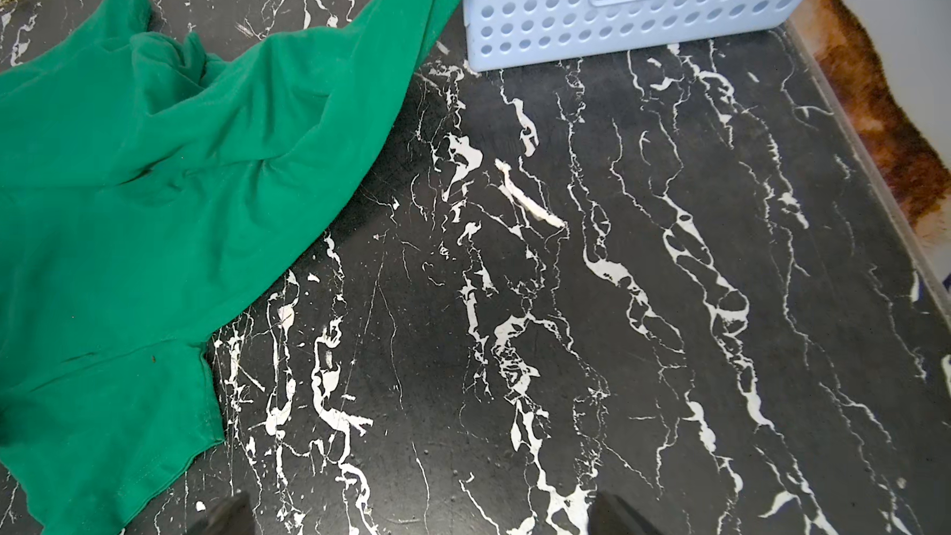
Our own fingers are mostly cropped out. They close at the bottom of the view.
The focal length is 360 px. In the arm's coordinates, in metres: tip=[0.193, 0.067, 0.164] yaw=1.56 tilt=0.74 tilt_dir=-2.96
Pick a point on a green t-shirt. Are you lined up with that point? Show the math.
Green t-shirt: pixel (117, 206)
Spot straight below the gripper: (462, 452)
Gap right in the picture ≈ -0.312 m
Gap up in the picture ≈ 0.194 m
Picture right, in the arm's axes = (cos(yaw), sin(yaw)) = (cos(1.56), sin(1.56)) = (0.011, 1.000)
Picture up, in the arm's axes = (-sin(yaw), cos(yaw)) = (-1.000, 0.011)
Move = gap right × picture right + gap up × picture up = -0.312 × (0.011, 1.000) + 0.194 × (-1.000, 0.011) = (-0.197, -0.310) m
Target = tip + move = (0.193, 0.067) + (-0.197, -0.310) = (-0.004, -0.243) m
Distance to move = √((-0.197)² + (-0.310)²) = 0.367 m
Lined up (within 0.02 m)? 0.367 ≥ 0.02, so no
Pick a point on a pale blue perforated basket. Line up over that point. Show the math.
Pale blue perforated basket: pixel (619, 23)
Spot straight below the gripper: (462, 452)
Gap right in the picture ≈ 0.124 m
Gap up in the picture ≈ 0.285 m
Picture right, in the arm's axes = (cos(yaw), sin(yaw)) = (cos(1.56), sin(1.56)) = (0.011, 1.000)
Picture up, in the arm's axes = (-sin(yaw), cos(yaw)) = (-1.000, 0.011)
Move = gap right × picture right + gap up × picture up = 0.124 × (0.011, 1.000) + 0.285 × (-1.000, 0.011) = (-0.284, 0.127) m
Target = tip + move = (0.193, 0.067) + (-0.284, 0.127) = (-0.091, 0.194) m
Distance to move = √((-0.284)² + 0.127²) = 0.311 m
Lined up already (within 0.02 m)? 0.311 ≥ 0.02, so no
